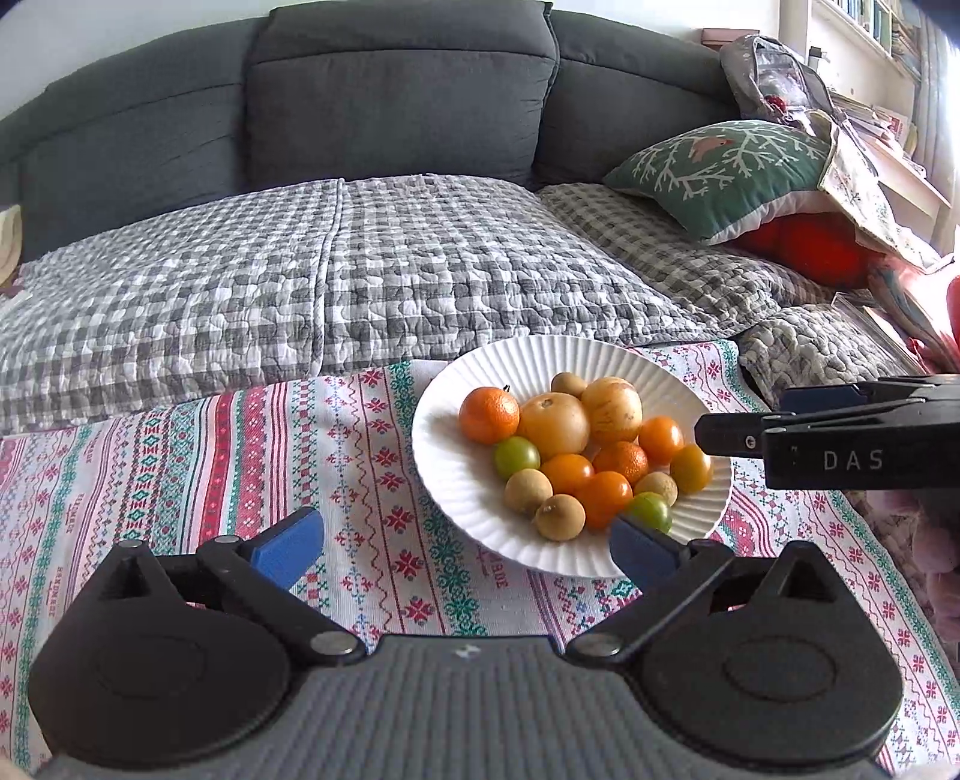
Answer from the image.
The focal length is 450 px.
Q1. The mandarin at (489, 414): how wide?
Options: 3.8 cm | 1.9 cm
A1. 3.8 cm

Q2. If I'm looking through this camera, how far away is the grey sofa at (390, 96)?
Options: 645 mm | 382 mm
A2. 645 mm

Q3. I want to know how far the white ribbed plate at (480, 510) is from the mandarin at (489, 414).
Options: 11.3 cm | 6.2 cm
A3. 6.2 cm

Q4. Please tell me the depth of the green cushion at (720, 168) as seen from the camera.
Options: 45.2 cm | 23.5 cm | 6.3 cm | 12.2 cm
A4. 45.2 cm

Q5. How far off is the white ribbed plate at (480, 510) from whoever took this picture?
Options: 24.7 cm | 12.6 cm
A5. 24.7 cm

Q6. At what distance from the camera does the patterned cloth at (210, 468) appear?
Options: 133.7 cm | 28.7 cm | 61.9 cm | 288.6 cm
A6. 28.7 cm

